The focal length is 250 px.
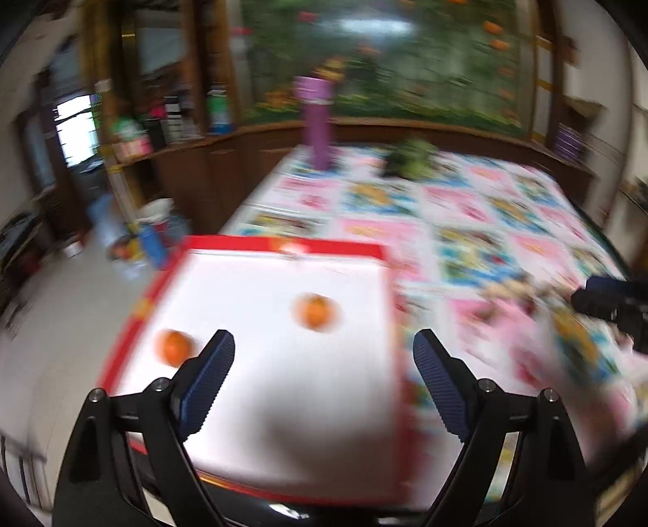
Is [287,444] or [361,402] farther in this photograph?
[361,402]

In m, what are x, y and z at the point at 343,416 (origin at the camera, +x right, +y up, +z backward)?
(0.015, -0.115, -0.166)

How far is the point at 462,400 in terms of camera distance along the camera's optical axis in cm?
6.2

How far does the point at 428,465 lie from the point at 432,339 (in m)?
0.125

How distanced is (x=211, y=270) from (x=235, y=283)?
0.043 meters

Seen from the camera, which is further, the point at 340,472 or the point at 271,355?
the point at 271,355

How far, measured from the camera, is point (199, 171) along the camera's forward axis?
1.285m

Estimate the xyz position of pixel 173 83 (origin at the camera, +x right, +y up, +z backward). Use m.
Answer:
(-1.077, 1.300, -1.229)

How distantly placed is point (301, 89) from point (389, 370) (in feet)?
1.718

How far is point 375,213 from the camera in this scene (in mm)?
392

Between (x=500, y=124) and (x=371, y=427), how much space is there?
161.4 centimetres

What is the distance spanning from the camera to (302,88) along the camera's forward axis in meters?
0.436

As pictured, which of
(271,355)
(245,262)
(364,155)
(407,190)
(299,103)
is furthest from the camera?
(299,103)

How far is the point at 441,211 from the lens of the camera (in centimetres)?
39.0

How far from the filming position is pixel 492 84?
92.5 cm

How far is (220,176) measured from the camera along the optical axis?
4.437 ft

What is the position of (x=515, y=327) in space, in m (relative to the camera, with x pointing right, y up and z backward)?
(0.207, -0.069, -0.210)

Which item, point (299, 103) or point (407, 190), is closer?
point (407, 190)

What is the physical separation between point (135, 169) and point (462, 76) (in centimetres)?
228.4

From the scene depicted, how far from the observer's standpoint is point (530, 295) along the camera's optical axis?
238 millimetres

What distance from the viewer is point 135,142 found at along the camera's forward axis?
1203mm

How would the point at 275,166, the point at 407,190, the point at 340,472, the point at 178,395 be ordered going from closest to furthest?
the point at 178,395
the point at 340,472
the point at 407,190
the point at 275,166

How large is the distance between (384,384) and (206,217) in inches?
63.38
